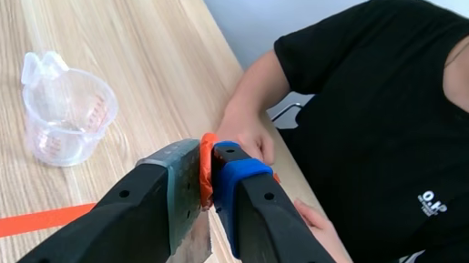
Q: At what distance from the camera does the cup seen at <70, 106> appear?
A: 437 mm
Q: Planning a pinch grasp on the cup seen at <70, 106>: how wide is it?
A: 89 mm
